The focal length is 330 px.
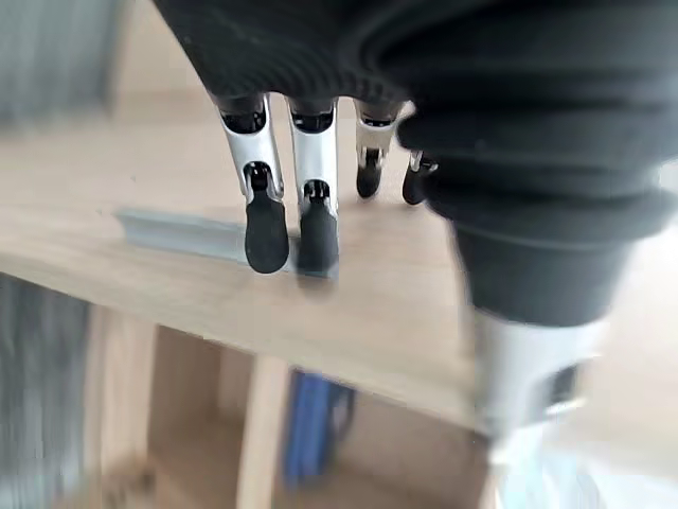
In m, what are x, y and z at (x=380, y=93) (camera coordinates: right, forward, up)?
(0.007, 0.069, 0.037)

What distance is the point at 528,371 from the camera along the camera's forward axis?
0.232ft

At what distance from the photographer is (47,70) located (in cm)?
56.1

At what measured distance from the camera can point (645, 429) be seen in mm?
96

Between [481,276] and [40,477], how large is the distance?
0.986 meters

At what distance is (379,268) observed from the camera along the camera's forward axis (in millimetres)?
135

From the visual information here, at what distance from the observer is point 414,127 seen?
6.2cm

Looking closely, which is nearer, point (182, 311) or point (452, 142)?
point (452, 142)

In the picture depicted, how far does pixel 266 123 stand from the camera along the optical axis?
4.55 inches

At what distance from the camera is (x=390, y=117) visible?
0.428ft

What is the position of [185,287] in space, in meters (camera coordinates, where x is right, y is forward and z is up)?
(-0.071, 0.148, -0.007)

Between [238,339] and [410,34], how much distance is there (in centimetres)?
11.1

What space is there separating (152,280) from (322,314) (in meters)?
0.084

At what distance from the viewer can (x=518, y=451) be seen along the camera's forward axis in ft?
0.282

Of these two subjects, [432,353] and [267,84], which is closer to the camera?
[267,84]

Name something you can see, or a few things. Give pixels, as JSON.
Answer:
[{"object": "grey metal handle", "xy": [174, 230]}]

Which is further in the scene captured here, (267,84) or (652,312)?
(652,312)

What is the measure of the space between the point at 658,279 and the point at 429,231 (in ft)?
0.298
